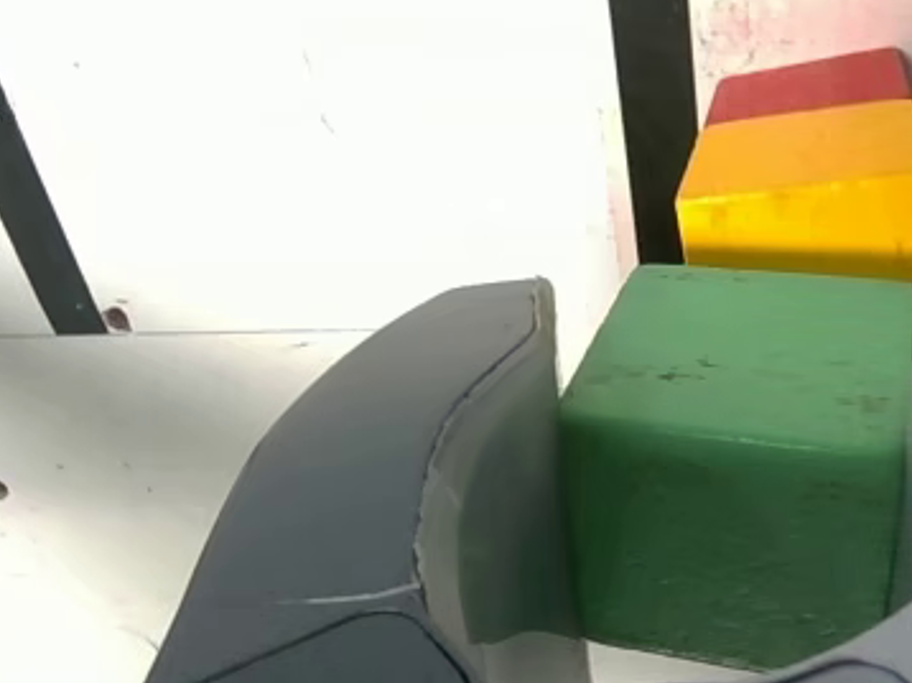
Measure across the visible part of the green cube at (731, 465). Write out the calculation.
Physical size ≈ 5.4 cm
Opposite edges: (719, 662), (743, 270)
Size in pixels = √((743 - 719)² + (662 - 270)²) = 393 px
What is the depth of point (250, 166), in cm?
26.7
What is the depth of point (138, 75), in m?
0.259
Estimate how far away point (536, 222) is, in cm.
25.9
